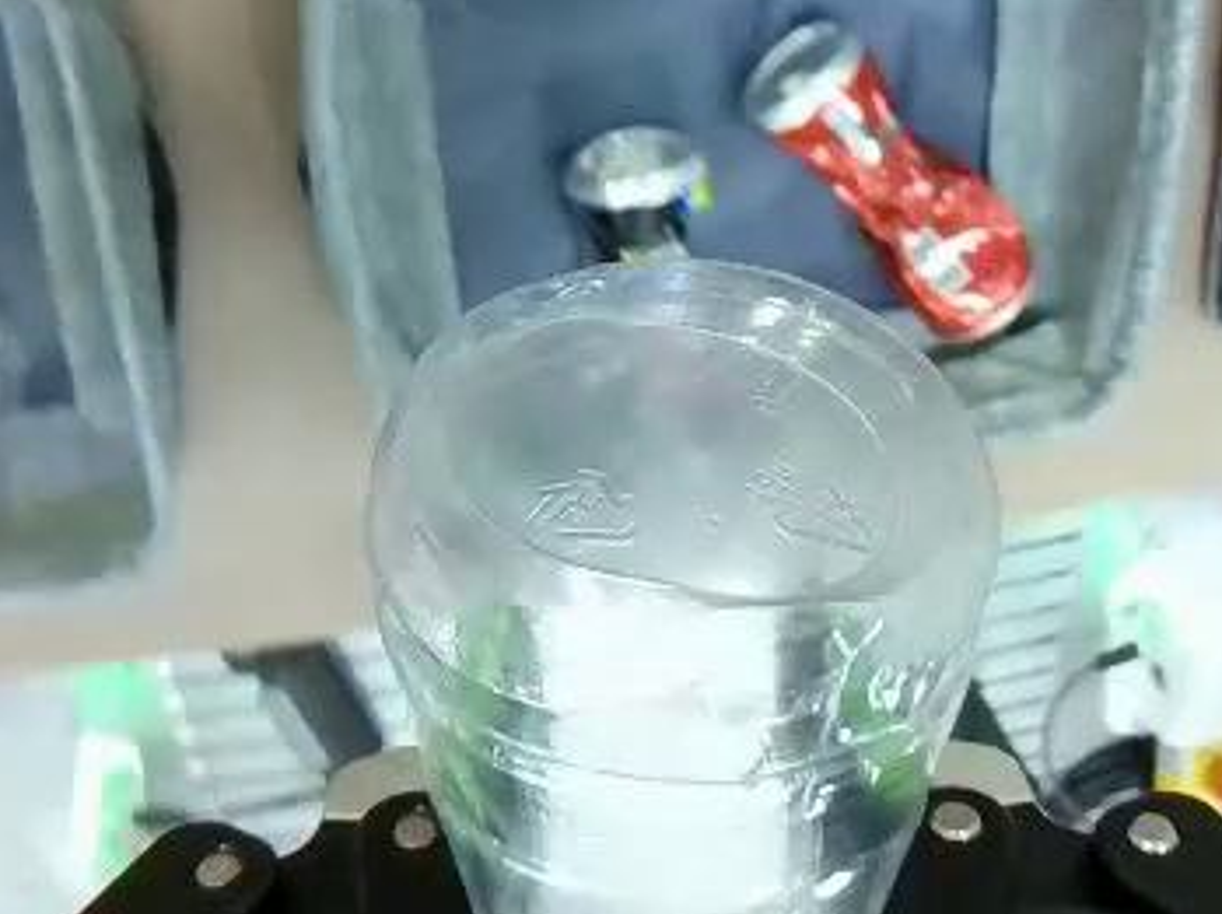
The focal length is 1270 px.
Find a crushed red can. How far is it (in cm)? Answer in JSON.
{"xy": [954, 246], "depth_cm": 44.6}
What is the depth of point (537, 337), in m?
0.115
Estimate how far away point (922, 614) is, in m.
0.097
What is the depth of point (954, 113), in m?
0.468
